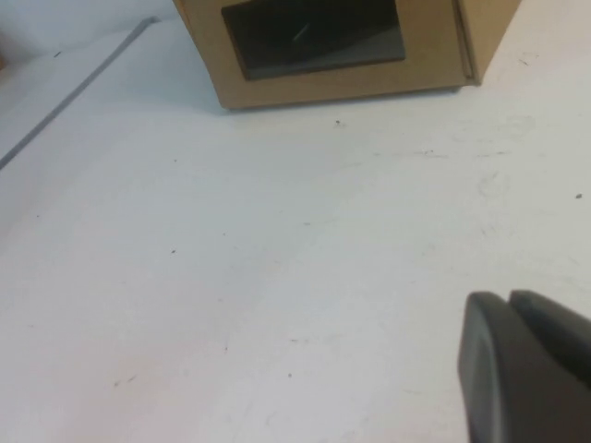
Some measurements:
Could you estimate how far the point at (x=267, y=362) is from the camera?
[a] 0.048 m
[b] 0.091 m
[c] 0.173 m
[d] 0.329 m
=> d
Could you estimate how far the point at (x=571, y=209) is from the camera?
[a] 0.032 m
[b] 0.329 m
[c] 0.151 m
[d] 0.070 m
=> b
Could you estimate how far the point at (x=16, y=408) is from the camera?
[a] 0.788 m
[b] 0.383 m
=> b
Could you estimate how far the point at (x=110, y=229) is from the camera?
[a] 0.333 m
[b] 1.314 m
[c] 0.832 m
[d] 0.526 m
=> d
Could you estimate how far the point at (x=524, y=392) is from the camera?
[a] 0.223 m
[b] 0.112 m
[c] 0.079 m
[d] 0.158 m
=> c
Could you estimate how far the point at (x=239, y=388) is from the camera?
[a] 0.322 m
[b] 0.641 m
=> a
